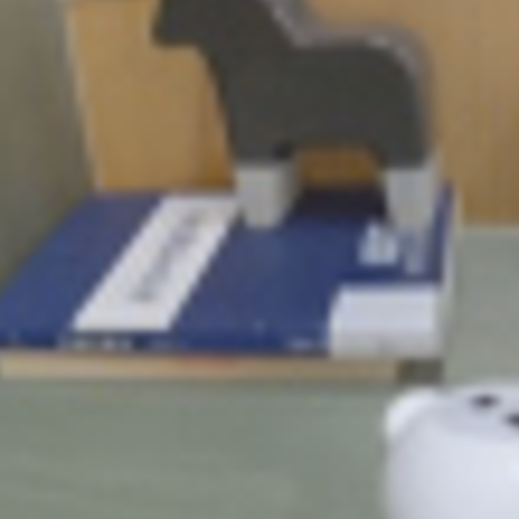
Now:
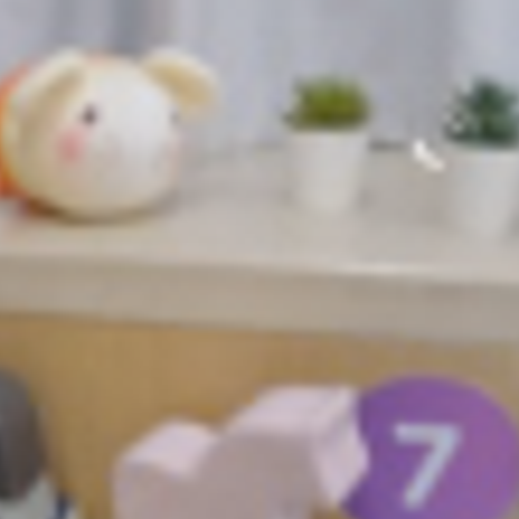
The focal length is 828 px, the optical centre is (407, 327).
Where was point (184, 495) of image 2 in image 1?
out of view
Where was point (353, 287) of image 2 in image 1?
out of view
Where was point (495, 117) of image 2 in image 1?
out of view
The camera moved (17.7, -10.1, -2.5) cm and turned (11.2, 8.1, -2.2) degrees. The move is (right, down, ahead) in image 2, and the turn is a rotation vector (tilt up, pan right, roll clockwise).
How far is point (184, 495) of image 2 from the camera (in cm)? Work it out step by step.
Match in image 1: out of view, so can't triangulate
Depth ≈ 42.5 cm
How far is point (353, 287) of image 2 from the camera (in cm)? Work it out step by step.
Match in image 1: out of view, so can't triangulate
Depth ≈ 45.4 cm
